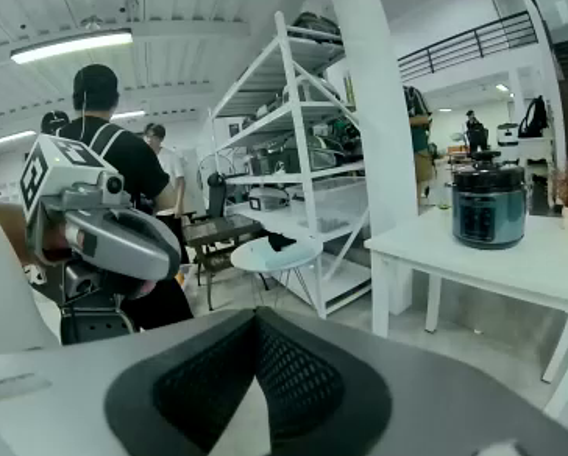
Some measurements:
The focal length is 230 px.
Q1. The spot at 358,250 is how far from the camera in m? Reply in plain English.
A1. The distance from the camera to the spot at 358,250 is 2.11 m.

Q2. The spot at 220,72 is how far from the camera in m? Reply in plain English.
A2. The distance from the camera to the spot at 220,72 is 3.51 m.

Q3. The spot at 409,211 is how far from the camera in m? Reply in plain English.
A3. The distance from the camera to the spot at 409,211 is 1.48 m.

Q4. The spot at 191,50 is how far from the camera in m? Reply in plain English.
A4. The distance from the camera to the spot at 191,50 is 2.61 m.

Q5. The spot at 149,30 is how far from the camera in m? Reply in plain English.
A5. The distance from the camera to the spot at 149,30 is 1.75 m.

Q6. The spot at 205,96 is how far from the camera in m? Reply in plain English.
A6. The distance from the camera to the spot at 205,96 is 4.04 m.

Q7. distance from camera to the spot at 241,264 in m? Reply in plain English.
A7. The depth at the spot at 241,264 is 1.14 m.

